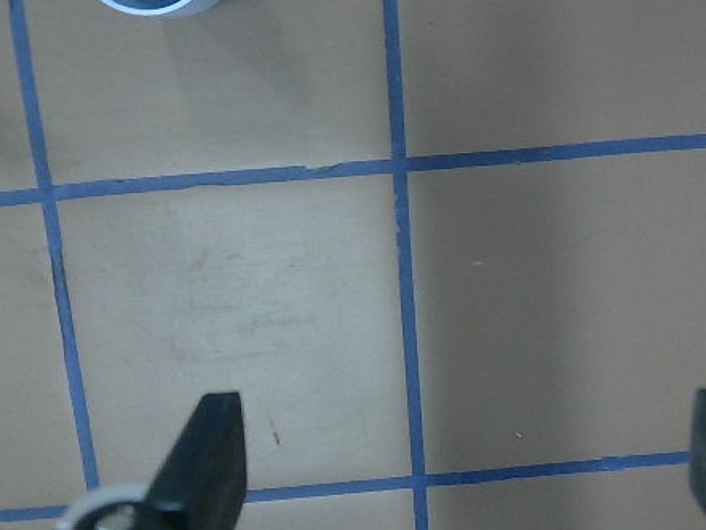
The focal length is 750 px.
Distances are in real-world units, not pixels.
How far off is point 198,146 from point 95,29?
0.323 feet

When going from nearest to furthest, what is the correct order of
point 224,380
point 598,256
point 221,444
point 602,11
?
point 221,444
point 602,11
point 598,256
point 224,380

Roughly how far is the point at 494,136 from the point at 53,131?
29.5 centimetres

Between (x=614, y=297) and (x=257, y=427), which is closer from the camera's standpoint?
(x=614, y=297)

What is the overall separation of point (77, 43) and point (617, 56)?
355mm

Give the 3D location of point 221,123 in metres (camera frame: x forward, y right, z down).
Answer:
(0.504, -0.088, -0.095)

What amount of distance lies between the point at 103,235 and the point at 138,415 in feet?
0.44

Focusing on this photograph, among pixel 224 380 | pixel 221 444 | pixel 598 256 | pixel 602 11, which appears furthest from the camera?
pixel 224 380

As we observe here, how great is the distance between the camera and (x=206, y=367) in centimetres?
55.1

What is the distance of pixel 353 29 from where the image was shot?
0.48 m

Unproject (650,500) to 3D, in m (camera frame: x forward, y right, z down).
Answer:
(0.566, 0.228, 0.180)

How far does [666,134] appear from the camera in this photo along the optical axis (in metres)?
0.49

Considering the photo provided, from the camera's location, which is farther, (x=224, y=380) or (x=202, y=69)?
(x=224, y=380)

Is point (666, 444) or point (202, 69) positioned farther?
point (666, 444)

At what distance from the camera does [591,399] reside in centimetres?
54.6

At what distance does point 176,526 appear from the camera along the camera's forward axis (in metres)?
0.11

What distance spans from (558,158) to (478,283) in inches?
4.07

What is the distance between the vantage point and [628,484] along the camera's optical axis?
563 mm

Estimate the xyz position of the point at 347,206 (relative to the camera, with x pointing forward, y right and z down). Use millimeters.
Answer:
(515, -4, -40)

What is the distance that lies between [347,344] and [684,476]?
0.28 metres

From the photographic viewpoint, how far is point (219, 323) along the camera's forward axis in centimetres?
54.1

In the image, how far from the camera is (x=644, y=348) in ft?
1.75

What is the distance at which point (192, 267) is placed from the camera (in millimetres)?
531
